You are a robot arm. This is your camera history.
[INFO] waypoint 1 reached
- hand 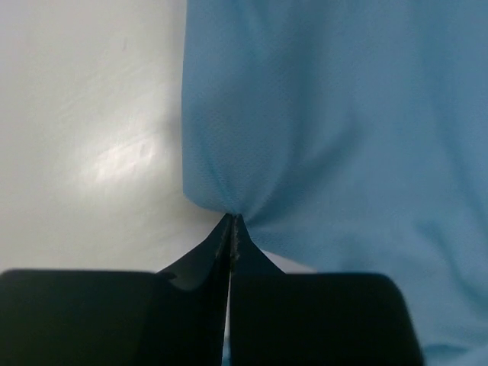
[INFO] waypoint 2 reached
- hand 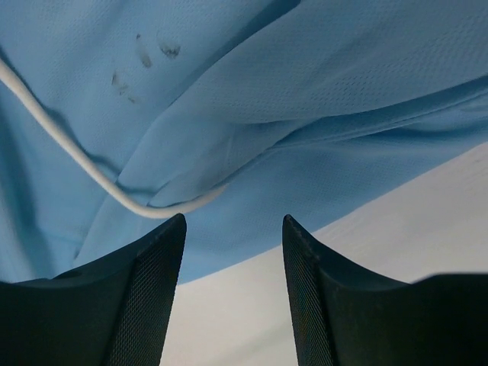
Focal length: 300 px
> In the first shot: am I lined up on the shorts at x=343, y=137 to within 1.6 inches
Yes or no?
no
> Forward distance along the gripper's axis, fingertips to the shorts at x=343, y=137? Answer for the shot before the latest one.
0.9 inches
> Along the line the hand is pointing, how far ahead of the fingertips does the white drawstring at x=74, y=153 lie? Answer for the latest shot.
1.7 inches
